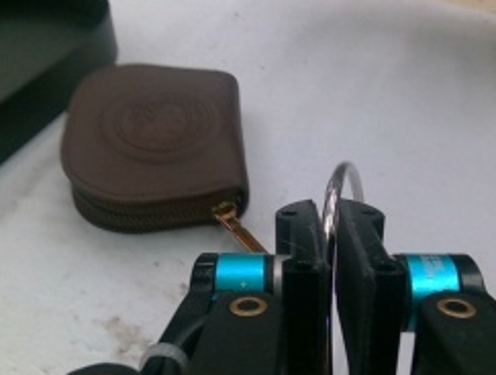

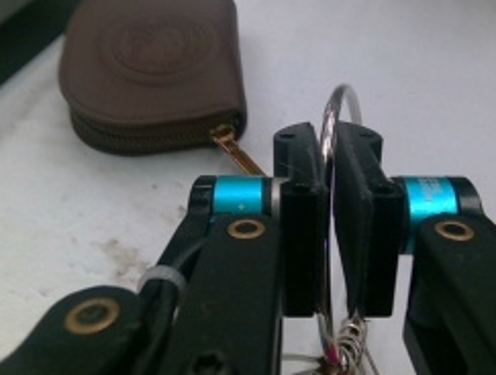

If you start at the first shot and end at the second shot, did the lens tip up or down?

Down.

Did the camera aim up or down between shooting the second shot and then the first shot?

Up.

